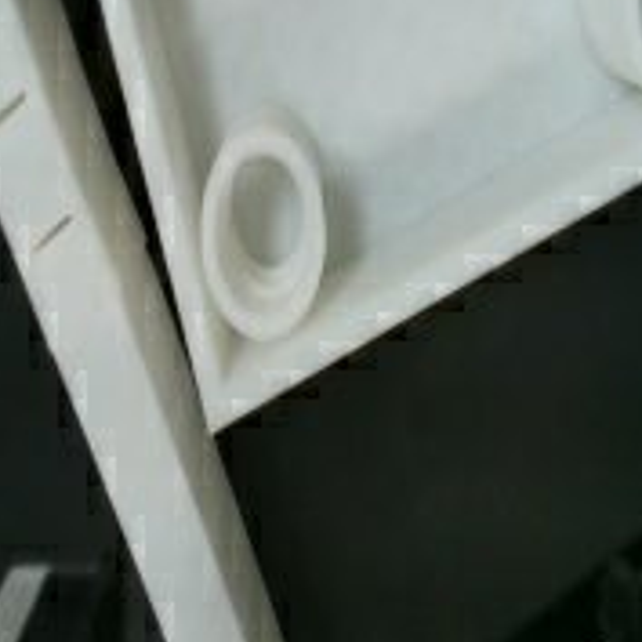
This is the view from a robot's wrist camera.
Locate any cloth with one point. Not found.
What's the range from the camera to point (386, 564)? ~0.200 m.
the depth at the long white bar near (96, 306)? ~0.153 m.
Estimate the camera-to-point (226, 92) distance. ~0.167 m.
